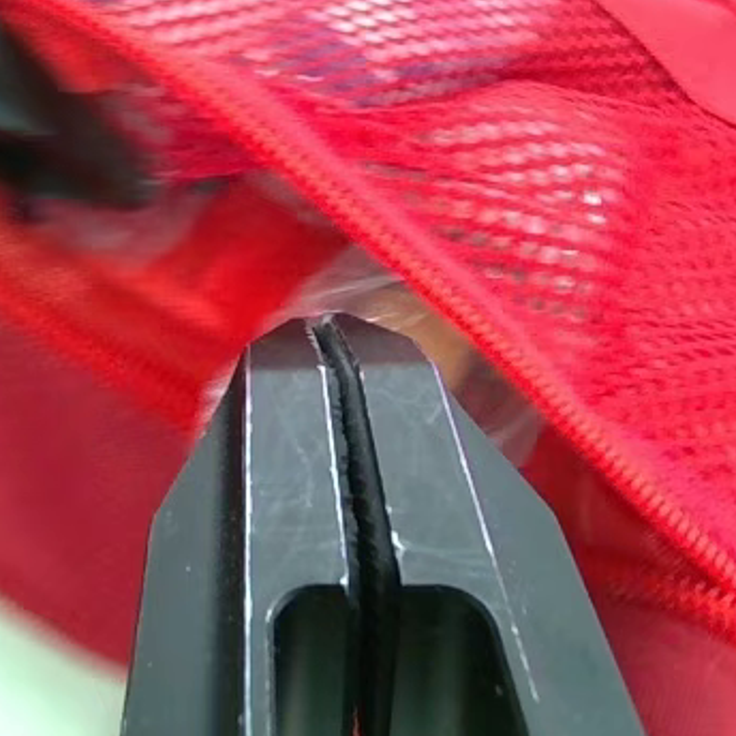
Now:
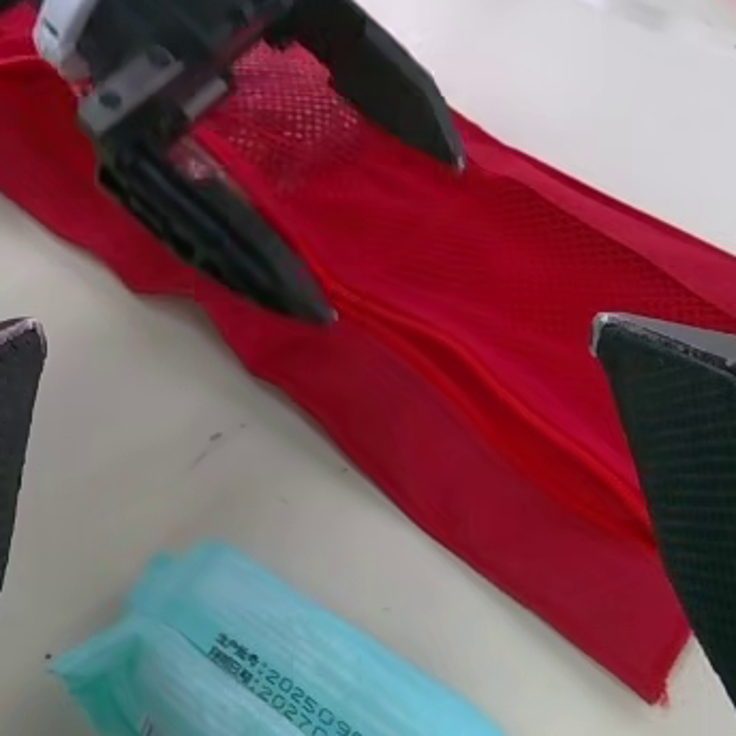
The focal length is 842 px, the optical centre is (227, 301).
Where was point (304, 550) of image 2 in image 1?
out of view
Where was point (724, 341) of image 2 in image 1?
on the gripper
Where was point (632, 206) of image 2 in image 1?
out of view
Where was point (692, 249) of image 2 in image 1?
out of view
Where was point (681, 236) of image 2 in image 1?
out of view
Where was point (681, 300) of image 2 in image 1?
out of view
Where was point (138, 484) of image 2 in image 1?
out of view
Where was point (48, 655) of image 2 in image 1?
out of view
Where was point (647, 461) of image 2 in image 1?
on the gripper
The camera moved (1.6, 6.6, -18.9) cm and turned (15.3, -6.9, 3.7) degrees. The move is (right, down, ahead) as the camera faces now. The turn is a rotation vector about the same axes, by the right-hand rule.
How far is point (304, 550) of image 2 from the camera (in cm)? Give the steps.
Same point in image 1: out of view, so can't triangulate
Estimated depth ≈ 21.6 cm
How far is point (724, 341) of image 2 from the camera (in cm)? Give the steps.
Same point in image 1: it moves with the camera, so can't triangulate
Estimated depth ≈ 8.2 cm
